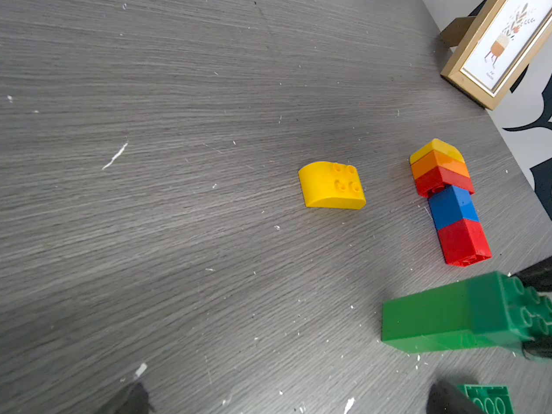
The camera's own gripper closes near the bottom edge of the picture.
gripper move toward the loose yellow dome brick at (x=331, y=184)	right 40 millimetres, then up 15 millimetres, then forward 167 millimetres
